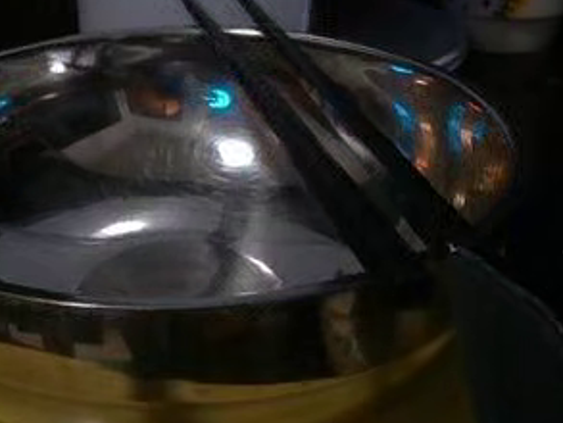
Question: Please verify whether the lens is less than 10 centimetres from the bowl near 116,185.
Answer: no

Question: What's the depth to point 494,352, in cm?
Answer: 10.0 centimetres

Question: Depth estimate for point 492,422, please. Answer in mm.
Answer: 100 millimetres

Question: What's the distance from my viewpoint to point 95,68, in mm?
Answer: 255 millimetres

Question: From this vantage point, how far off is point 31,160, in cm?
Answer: 23.1 centimetres

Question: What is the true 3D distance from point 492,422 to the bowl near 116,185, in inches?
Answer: 6.4 inches

